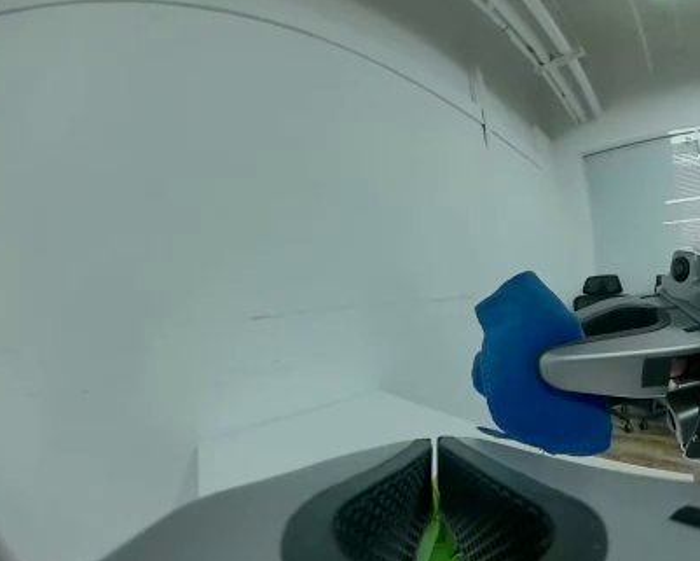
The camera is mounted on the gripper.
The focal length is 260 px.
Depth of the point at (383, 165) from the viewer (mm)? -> 997 mm
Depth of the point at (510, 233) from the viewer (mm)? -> 1392 mm
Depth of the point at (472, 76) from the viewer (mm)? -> 1431 mm
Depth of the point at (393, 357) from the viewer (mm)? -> 931 mm
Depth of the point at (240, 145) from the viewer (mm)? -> 765 mm
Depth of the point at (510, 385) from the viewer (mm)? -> 127 mm
